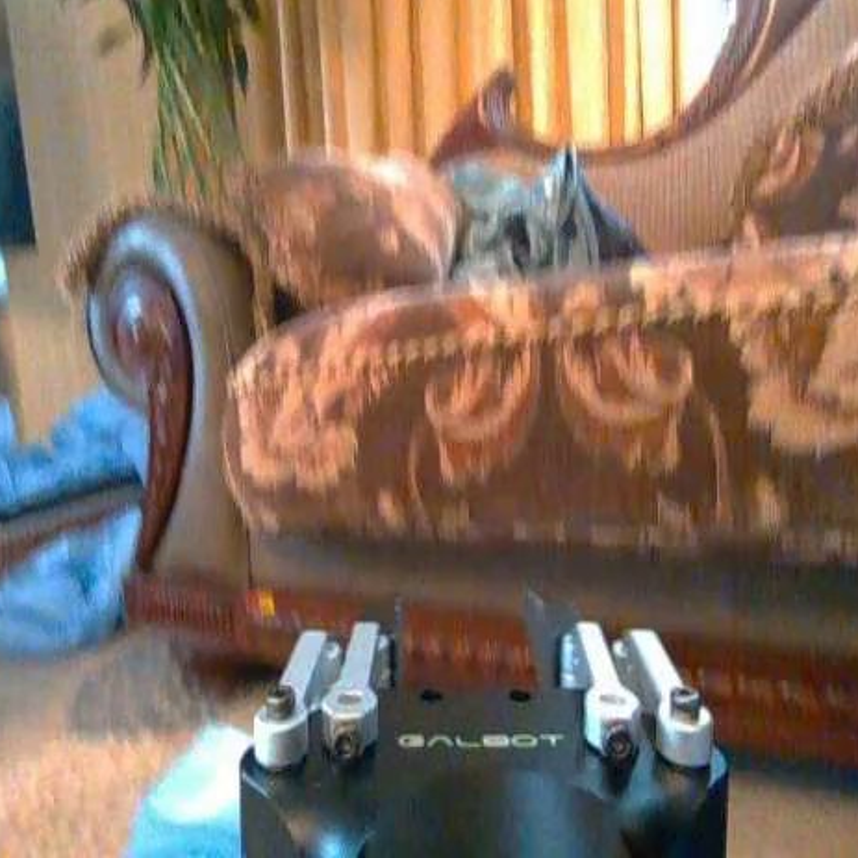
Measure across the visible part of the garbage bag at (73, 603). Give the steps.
Real size ~ 22.2 cm
Opposite edges: (51, 542), (88, 643)
Apparent size = sqrt((88 - 51)**2 + (643 - 542)**2) = 108 px
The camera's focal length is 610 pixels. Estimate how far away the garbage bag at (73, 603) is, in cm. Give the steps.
Depth = focal length * real size / apparent size = 610 * 22.2 / 108 = 125.4 cm
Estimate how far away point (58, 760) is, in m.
0.91
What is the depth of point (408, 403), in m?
0.71
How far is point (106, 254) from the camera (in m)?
0.95
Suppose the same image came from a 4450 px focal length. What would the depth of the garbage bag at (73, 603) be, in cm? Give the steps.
Depth = focal length * real size / apparent size = 4450 * 22.2 / 108 = 914.7 cm
